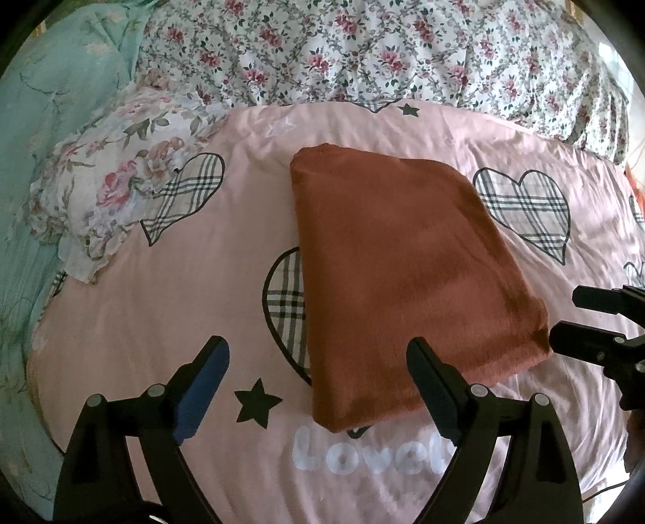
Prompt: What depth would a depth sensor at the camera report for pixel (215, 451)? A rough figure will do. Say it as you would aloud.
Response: One hundred seventy-two millimetres.

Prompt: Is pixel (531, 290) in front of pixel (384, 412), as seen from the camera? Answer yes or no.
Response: No.

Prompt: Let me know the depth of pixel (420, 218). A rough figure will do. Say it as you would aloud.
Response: Two hundred forty-three millimetres.

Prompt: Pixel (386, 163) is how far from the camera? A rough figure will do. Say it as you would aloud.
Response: Two hundred ninety-one millimetres.

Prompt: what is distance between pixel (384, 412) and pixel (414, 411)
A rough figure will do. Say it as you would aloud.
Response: Twenty-six millimetres.

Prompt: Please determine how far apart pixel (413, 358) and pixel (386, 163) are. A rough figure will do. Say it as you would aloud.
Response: Two hundred sixty-three millimetres.

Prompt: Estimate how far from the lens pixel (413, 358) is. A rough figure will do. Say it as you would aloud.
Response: One hundred three millimetres.

